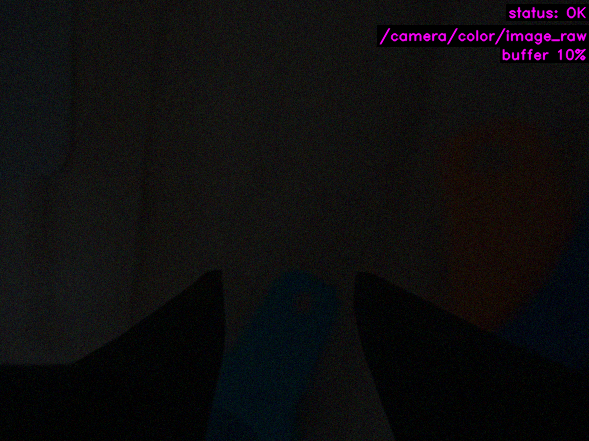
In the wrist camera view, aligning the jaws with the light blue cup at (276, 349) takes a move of 0 in to the left and 2 in down.
